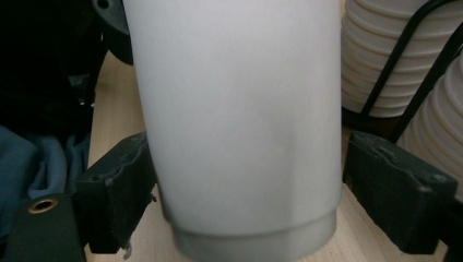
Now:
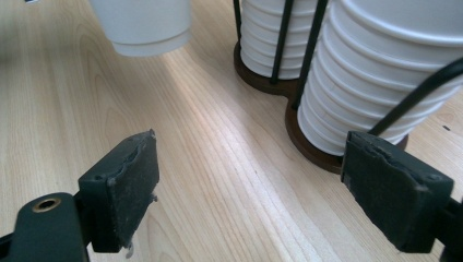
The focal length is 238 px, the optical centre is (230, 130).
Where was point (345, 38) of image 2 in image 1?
out of view
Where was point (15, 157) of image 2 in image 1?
hidden
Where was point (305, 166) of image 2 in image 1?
hidden
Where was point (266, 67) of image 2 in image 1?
[357, 102]
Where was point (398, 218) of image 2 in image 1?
on the gripper
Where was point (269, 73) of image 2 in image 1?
[358, 109]
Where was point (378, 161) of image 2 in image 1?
on the gripper
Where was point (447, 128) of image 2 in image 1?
out of view
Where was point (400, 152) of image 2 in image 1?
on the gripper
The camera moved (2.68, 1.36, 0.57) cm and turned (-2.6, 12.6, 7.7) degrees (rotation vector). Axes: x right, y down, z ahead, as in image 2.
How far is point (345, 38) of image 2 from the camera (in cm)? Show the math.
Match in image 1: out of view, so can't triangulate
Depth by eye ≈ 12.7 cm
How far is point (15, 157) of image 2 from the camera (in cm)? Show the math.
Match in image 1: hidden, so can't triangulate
Depth by eye ≈ 22.2 cm
